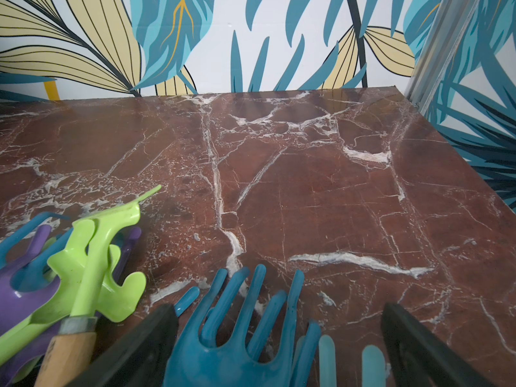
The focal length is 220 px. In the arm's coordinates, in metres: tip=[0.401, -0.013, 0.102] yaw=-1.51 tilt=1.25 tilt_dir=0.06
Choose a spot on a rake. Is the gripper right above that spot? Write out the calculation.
Rake: at (238, 342)
Spot straight below the gripper: (277, 352)
Offset right in the picture ≈ -0.026 m
Offset up in the picture ≈ 0.005 m
Picture right, in the arm's axes = (cos(yaw), sin(yaw)) = (cos(-1.51), sin(-1.51)) = (0.061, -0.998)
Picture up, in the arm's axes = (-sin(yaw), cos(yaw)) = (0.998, 0.061)
Move = offset right * picture right + offset up * picture up = -0.026 * (0.061, -0.998) + 0.005 * (0.998, 0.061) = (0.003, 0.026) m
New position = tip + move = (0.401, -0.013) + (0.003, 0.026) = (0.404, 0.013) m
Distance to move = sqrt(0.003^2 + 0.026^2) = 0.026 m
Lined up (within 0.02 m)? 0.026 >= 0.02, so no
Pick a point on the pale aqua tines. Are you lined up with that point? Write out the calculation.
Pale aqua tines: at (325, 349)
Spot straight below the gripper: (277, 352)
Offset right in the picture ≈ 0.035 m
Offset up in the picture ≈ 0.005 m
Picture right, in the arm's axes = (cos(yaw), sin(yaw)) = (cos(-1.51), sin(-1.51)) = (0.061, -0.998)
Picture up, in the arm's axes = (-sin(yaw), cos(yaw)) = (0.998, 0.061)
Move = offset right * picture right + offset up * picture up = 0.035 * (0.061, -0.998) + 0.005 * (0.998, 0.061) = (0.007, -0.035) m
New position = tip + move = (0.401, -0.013) + (0.007, -0.035) = (0.408, -0.048) m
Distance to move = sqrt(0.007^2 + (-0.035)^2) = 0.036 m
Lined up (within 0.02 m)? 0.036 >= 0.02, so no
